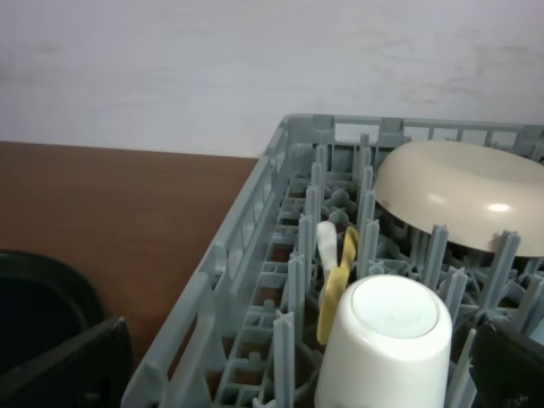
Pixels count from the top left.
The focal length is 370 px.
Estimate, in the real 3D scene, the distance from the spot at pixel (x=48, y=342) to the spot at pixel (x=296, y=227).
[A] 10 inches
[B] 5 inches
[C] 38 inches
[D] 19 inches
A

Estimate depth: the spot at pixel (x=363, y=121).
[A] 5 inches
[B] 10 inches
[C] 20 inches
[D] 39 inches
C

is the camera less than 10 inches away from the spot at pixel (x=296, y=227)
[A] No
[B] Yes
A

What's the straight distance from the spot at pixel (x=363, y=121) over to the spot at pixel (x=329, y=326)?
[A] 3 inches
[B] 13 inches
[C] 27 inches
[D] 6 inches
B

